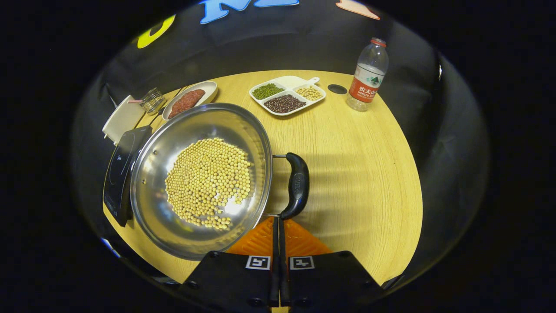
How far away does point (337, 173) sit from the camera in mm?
205

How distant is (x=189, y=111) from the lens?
0.708 feet

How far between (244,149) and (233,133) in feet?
0.129

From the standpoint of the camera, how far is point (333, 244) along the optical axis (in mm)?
149

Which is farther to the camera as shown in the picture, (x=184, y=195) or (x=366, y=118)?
(x=366, y=118)

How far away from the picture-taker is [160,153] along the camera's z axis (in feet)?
0.698

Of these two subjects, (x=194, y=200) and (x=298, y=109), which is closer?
(x=194, y=200)

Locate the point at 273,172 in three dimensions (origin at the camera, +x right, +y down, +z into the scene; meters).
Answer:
(-0.009, 0.023, 0.216)

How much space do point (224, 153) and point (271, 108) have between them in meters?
0.145

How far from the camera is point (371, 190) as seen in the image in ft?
0.598

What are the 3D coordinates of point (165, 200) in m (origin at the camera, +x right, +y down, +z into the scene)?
(-0.213, 0.085, 0.186)

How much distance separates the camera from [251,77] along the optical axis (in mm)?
405

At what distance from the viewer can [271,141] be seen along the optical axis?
9.75 inches

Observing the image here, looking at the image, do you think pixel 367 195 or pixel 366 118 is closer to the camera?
pixel 367 195

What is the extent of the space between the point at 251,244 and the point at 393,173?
25.6 centimetres

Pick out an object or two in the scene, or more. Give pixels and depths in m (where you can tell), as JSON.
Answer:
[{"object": "wooden tabletop", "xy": [360, 173], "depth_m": 0.200}, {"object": "water bottle", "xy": [367, 74]}, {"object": "divided dish", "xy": [287, 95], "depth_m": 0.303}, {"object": "pot", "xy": [202, 180], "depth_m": 0.207}]

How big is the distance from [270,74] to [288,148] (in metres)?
0.365

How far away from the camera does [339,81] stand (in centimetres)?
36.2
